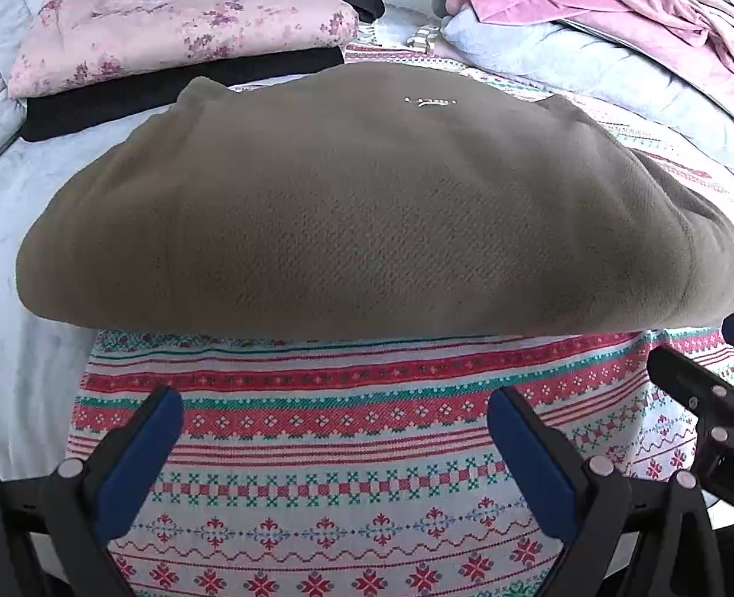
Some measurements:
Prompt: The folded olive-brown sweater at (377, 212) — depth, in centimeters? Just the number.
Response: 14.8

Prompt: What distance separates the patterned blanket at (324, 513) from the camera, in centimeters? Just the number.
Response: 14.2

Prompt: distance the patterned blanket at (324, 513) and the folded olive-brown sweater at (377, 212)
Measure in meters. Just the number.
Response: 0.133

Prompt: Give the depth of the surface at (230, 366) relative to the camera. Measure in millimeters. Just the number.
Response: 182

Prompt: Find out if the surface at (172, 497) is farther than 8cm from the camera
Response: Yes

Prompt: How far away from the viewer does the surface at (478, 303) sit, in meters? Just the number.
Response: 0.152

